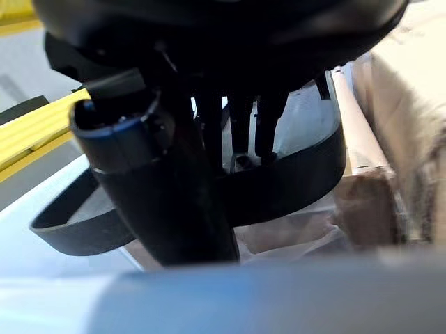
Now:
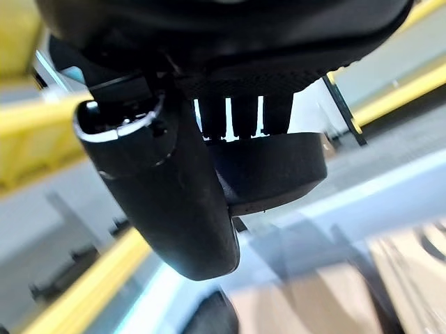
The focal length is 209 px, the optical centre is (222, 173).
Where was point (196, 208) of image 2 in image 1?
on the gripper
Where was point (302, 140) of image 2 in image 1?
moved
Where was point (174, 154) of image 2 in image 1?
on the gripper
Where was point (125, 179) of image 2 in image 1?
on the gripper
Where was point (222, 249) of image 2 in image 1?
on the gripper
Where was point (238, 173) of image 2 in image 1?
moved
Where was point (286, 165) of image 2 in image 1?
moved
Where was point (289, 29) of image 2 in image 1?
on the gripper
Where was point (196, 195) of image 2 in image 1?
on the gripper
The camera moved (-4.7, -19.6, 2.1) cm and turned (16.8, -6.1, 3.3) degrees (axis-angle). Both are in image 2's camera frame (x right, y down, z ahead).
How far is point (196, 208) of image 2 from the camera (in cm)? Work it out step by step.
In image 1: it moves with the camera, so can't triangulate
Depth by eye ≈ 6.7 cm
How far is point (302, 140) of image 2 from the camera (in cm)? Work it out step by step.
In image 1: it moved, so can't triangulate
Depth by eye ≈ 9.0 cm
